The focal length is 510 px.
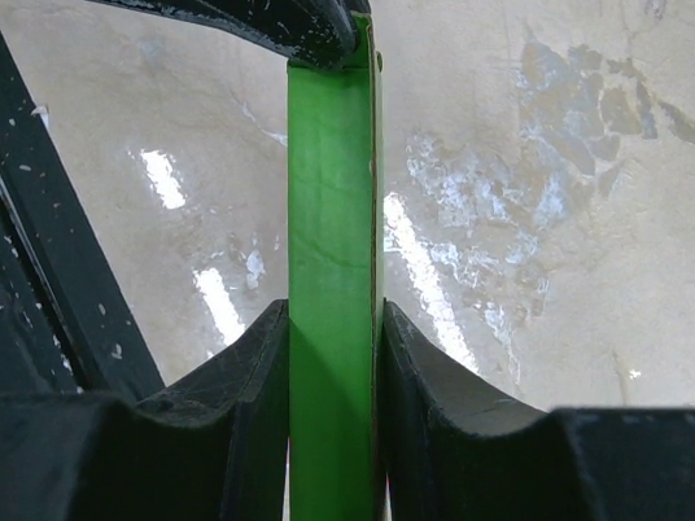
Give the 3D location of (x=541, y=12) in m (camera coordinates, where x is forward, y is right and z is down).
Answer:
(0.286, 0.110, -0.141)

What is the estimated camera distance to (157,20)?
0.276 metres

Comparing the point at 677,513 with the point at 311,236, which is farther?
the point at 311,236

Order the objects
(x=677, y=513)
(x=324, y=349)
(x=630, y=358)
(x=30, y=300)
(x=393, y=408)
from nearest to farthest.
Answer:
1. (x=677, y=513)
2. (x=393, y=408)
3. (x=324, y=349)
4. (x=30, y=300)
5. (x=630, y=358)

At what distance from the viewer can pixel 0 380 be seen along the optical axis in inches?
10.70

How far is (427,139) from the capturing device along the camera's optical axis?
285 millimetres

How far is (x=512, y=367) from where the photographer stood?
0.290 m

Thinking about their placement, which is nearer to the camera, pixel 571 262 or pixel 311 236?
pixel 311 236

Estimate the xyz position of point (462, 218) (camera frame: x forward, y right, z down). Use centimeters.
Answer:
(28.7, 6.4, -2.4)

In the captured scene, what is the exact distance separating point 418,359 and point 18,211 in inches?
10.72

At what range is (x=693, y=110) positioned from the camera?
29.2 cm

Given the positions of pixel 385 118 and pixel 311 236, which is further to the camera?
pixel 385 118

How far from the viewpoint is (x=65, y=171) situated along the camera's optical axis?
11.22 inches

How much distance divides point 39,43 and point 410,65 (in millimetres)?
205

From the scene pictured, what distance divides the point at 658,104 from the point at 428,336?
188mm

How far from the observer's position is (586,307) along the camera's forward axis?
0.956ft

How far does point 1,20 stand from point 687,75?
1.272 feet

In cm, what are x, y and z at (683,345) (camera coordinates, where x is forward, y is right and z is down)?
(29.4, 19.4, 4.9)

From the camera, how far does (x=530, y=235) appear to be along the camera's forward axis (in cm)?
28.9

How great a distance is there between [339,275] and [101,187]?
0.679 ft

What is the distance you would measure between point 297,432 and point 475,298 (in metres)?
0.186

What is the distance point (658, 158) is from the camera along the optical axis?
29.1cm

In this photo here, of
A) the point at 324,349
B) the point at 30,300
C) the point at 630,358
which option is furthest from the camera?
the point at 630,358
